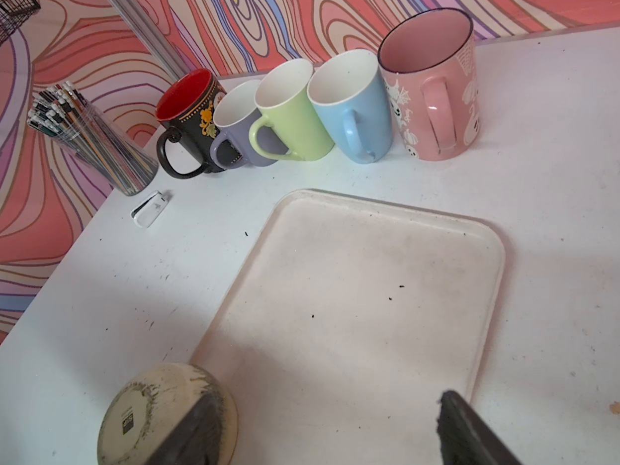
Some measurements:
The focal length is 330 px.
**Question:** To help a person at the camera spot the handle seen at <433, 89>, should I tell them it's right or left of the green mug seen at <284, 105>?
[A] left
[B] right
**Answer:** B

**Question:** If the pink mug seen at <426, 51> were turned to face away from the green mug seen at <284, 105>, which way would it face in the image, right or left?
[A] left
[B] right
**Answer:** B

